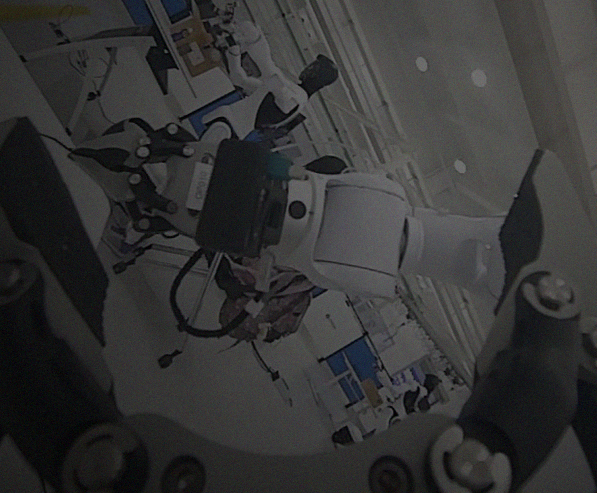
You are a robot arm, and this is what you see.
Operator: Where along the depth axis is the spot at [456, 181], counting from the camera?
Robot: approx. 6419 millimetres
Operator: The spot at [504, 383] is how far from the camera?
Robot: approx. 77 millimetres
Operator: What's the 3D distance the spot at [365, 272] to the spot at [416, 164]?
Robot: approx. 6377 millimetres
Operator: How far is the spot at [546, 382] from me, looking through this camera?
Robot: approx. 76 millimetres
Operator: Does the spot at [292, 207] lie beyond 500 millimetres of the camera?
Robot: no
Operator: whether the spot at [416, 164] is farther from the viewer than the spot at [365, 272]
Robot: yes
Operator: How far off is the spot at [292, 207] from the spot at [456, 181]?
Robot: approx. 6427 millimetres
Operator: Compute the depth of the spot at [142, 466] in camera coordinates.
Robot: approx. 68 millimetres
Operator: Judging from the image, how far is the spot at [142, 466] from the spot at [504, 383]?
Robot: approx. 51 millimetres
